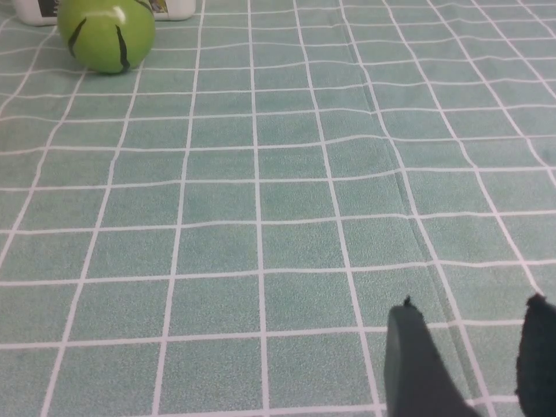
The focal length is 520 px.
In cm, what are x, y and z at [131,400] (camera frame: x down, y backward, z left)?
(8.5, -23.0, 6.4)

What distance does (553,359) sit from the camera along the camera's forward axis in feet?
0.307

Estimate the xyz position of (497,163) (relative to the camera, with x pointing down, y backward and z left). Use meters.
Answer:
(-0.030, -0.357, -0.147)

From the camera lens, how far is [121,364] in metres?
0.243

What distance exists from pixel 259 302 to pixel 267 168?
113mm

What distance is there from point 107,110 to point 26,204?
113 millimetres

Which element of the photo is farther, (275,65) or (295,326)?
(275,65)

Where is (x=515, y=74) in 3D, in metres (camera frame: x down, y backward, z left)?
(-0.113, -0.450, -0.199)

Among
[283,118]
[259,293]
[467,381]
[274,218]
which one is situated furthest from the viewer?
[283,118]

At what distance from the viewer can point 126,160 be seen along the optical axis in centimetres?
36.1

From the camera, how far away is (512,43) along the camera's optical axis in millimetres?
492

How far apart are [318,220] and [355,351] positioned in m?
0.092

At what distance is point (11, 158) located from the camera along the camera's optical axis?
1.196ft

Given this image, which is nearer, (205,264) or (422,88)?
(205,264)

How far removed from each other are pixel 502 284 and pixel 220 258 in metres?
0.151

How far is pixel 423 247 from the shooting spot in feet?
0.983

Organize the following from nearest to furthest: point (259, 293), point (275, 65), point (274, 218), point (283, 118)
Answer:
point (259, 293)
point (274, 218)
point (283, 118)
point (275, 65)

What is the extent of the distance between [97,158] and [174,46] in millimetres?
181

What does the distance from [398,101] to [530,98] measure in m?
0.103

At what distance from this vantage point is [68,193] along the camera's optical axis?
13.21 inches

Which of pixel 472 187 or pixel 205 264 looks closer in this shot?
pixel 205 264

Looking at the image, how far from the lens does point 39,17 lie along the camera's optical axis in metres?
0.526

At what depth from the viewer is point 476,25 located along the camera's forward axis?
523mm
